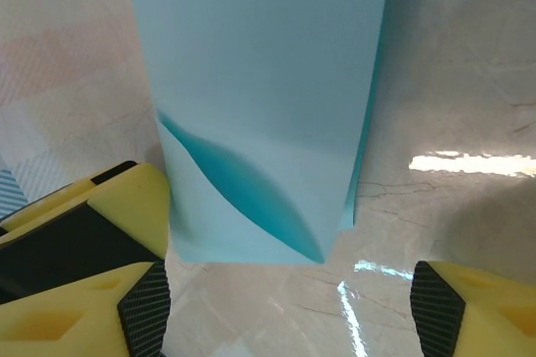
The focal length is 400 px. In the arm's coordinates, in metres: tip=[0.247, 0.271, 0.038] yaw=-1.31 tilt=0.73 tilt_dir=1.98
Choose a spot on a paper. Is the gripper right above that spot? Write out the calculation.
Paper: at (257, 38)
Going straight down, the gripper lands at: (355, 217)
Error right in the image ≈ -0.033 m
Error up in the image ≈ 0.044 m
Image right, in the arm's axes = (cos(yaw), sin(yaw)) = (cos(-1.31), sin(-1.31)) = (0.258, -0.966)
Image up, in the arm's axes = (-sin(yaw), cos(yaw)) = (0.966, 0.258)
Move = error right × image right + error up × image up = -0.033 × (0.258, -0.966) + 0.044 × (0.966, 0.258) = (0.034, 0.043) m
Target = tip + move = (0.247, 0.271) + (0.034, 0.043) = (0.281, 0.314) m
Length of the move = √(0.034² + 0.043²) = 0.055 m
Lined up (within 0.02 m)? 0.055 ≥ 0.02, so no
